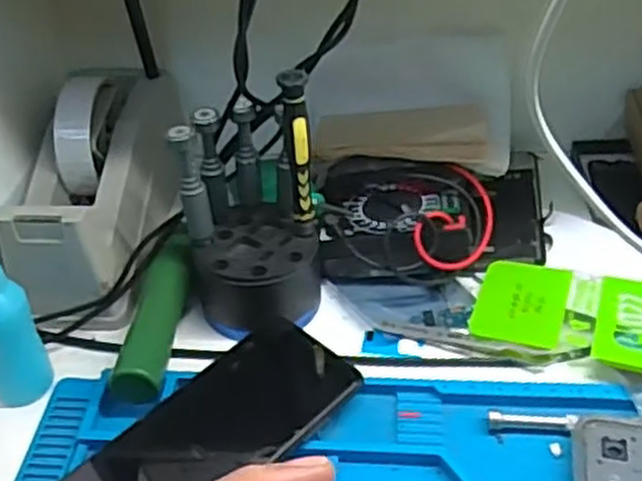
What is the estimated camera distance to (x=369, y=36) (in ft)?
1.917

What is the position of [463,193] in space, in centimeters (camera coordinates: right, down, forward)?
(9.6, -3.2, 52.3)

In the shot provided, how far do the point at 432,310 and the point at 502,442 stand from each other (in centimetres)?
10.6

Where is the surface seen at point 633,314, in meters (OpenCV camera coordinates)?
(0.187, 0.044, 0.469)

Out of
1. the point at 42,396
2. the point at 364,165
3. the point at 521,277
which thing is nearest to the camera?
the point at 42,396

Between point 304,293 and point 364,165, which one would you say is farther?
point 364,165

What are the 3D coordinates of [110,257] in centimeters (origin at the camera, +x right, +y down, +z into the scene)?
(-13.4, 1.1, 49.1)

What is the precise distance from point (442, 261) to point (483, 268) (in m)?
0.041

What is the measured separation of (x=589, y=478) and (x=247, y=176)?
0.262 m

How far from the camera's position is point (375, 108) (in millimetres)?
606

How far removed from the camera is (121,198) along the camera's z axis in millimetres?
510

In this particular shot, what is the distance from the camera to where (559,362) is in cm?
46.7

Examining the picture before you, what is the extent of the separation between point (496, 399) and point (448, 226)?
115 mm

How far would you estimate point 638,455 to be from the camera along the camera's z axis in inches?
15.78

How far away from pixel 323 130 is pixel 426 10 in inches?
4.65

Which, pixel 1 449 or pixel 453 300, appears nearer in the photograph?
pixel 1 449

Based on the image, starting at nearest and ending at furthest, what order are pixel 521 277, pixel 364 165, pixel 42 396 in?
pixel 42 396, pixel 521 277, pixel 364 165

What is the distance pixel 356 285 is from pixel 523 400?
14.2 centimetres

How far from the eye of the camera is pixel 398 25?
0.582 metres

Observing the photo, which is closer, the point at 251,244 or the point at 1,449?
the point at 1,449

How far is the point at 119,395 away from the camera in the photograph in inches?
17.36

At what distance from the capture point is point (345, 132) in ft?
1.997

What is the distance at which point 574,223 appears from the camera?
55.4cm
